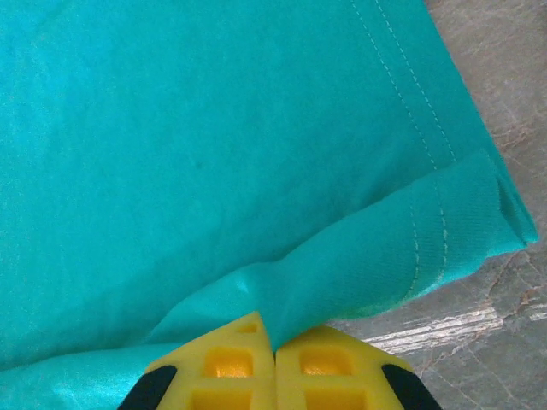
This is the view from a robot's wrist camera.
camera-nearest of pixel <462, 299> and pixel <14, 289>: pixel <462, 299>
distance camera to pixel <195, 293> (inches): 6.2
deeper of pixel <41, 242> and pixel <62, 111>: pixel <41, 242>
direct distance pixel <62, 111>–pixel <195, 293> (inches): 4.6
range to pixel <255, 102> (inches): 5.2
